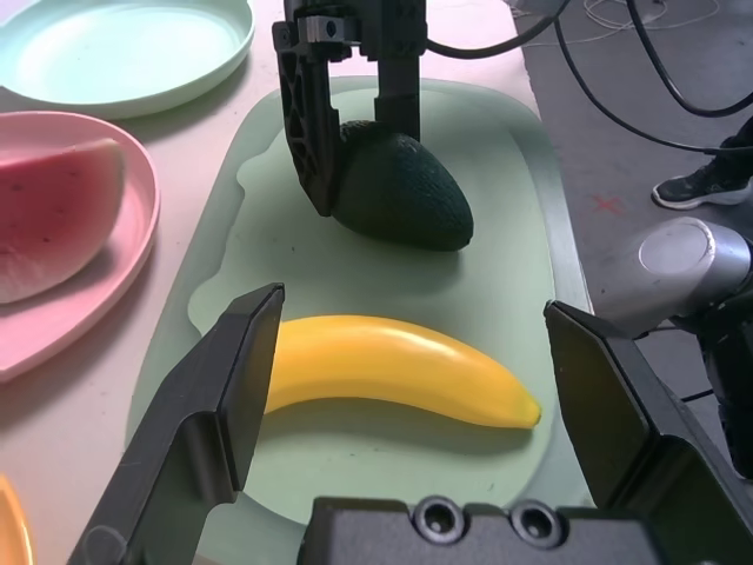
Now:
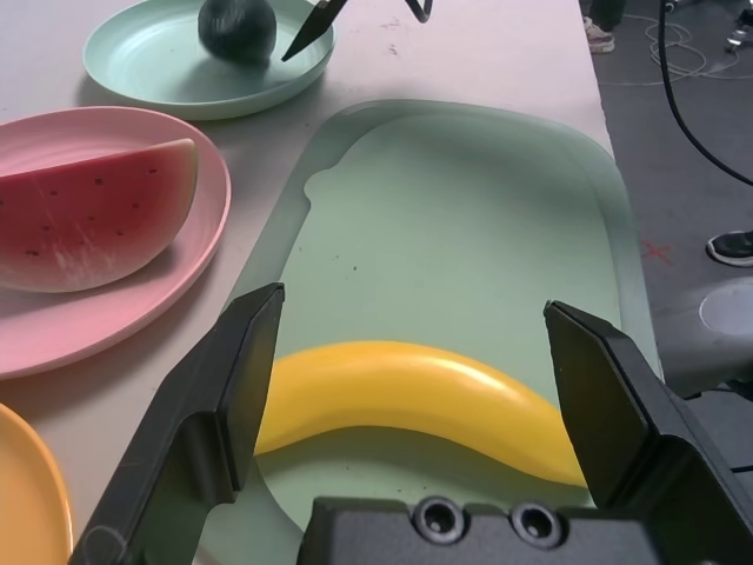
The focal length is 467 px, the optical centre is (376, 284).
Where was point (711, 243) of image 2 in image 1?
[655, 190]
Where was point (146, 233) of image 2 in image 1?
[75, 238]
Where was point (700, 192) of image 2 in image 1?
[640, 143]
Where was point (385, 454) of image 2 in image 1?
[336, 422]
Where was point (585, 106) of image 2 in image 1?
[509, 69]
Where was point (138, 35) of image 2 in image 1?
[44, 34]
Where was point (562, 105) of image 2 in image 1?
[486, 68]
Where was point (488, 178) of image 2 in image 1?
hidden
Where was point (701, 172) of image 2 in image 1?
[639, 123]
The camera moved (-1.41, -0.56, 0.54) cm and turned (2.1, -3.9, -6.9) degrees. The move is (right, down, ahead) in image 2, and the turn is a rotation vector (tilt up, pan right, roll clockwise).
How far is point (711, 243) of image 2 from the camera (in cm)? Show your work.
Same point in image 1: (655, 190)
Lens distortion: small
With the camera's turn undone = (655, 190) rotated by (-2.1, 3.9, 6.9) degrees = (707, 241)
Shift in x = 707 − 711 = -4 px, too small to triangulate
Depth by eye ≈ 135.2 cm
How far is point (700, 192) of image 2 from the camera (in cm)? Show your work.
Same point in image 1: (640, 143)
Lens distortion: small
With the camera's turn undone = (640, 143) rotated by (-2.1, 3.9, 6.9) degrees = (696, 191)
Shift in x = 696 − 700 = -4 px, too small to triangulate
Depth by eye ≈ 151.0 cm
